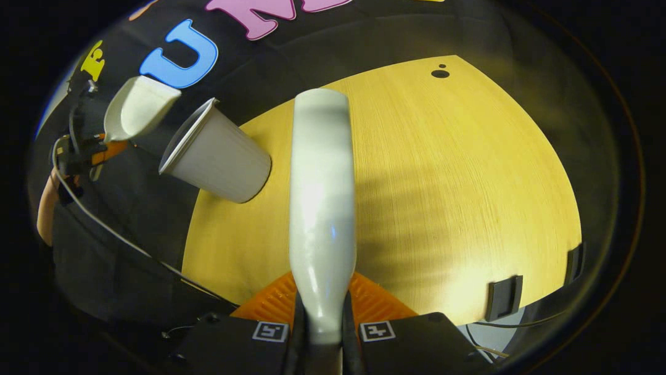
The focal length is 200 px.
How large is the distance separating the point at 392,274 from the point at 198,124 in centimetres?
42.4

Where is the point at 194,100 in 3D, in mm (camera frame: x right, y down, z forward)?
(-478, -358, 501)

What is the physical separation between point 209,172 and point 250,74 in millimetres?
407

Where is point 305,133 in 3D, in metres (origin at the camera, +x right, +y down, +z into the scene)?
(-0.016, -0.036, 0.110)

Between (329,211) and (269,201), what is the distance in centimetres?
36.2

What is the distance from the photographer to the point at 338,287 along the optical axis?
92 mm

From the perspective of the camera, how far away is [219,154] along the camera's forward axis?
13.26 inches

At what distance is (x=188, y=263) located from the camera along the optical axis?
46.9 cm

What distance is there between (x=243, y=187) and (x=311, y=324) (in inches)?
15.79

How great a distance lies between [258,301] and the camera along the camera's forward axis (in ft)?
0.281

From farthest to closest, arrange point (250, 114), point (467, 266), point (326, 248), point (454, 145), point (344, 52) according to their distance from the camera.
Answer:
1. point (250, 114)
2. point (344, 52)
3. point (454, 145)
4. point (467, 266)
5. point (326, 248)

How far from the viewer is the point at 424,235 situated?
267 mm

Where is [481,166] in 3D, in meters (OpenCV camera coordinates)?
(0.263, -0.043, 0.270)

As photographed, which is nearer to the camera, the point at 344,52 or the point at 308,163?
the point at 308,163

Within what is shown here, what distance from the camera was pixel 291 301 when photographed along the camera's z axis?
0.090 m

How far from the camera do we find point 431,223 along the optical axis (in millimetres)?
271

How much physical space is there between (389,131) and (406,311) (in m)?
0.380

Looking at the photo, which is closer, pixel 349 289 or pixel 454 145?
pixel 349 289

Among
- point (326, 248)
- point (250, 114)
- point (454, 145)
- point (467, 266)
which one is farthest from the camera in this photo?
point (250, 114)

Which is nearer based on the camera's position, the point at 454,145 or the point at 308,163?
the point at 308,163

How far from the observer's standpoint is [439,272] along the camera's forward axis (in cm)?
22.9

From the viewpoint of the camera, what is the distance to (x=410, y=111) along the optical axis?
1.280 ft

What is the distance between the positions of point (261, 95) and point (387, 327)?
2.384 feet
